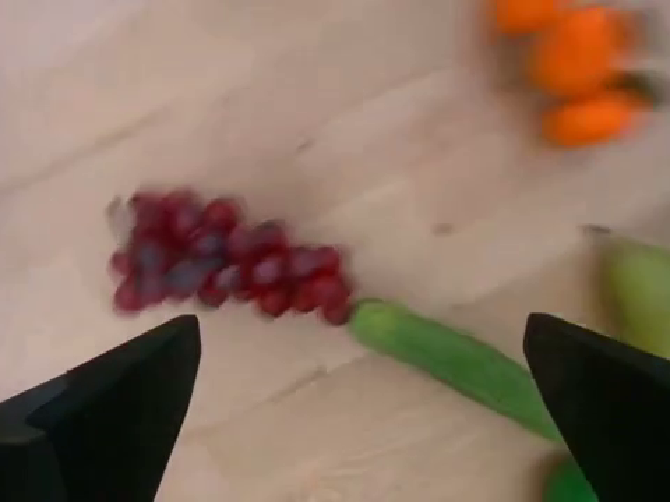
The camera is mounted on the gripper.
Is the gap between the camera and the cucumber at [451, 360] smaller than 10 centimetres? no
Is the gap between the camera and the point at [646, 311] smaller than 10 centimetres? no
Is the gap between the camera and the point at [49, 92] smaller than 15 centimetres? no
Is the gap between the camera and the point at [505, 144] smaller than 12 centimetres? no
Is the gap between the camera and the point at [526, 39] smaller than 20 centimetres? no
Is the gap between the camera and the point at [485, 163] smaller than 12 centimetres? no
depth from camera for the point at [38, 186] About 24.6 centimetres.
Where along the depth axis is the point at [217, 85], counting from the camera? It's about 25.1 centimetres away.
